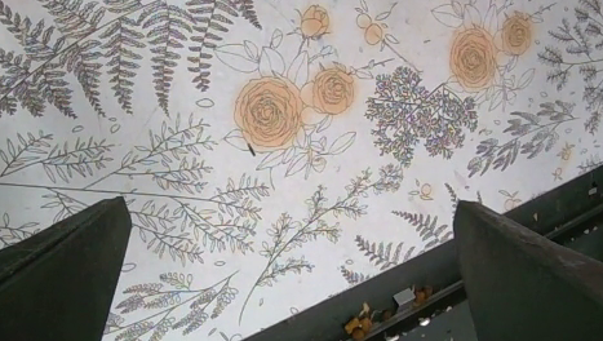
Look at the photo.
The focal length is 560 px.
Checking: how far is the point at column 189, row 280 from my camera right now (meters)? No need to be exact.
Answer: 0.29 m.
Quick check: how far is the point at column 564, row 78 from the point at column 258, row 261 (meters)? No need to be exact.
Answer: 0.26 m.
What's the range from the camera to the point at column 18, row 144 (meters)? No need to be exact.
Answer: 0.25 m.
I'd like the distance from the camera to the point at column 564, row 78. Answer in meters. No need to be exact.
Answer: 0.40 m.
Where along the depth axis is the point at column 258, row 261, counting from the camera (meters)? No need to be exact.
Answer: 0.30 m.
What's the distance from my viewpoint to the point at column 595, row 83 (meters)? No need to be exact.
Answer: 0.41 m.
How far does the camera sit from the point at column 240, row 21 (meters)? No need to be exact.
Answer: 0.29 m.
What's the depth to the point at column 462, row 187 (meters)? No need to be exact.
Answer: 0.36 m.
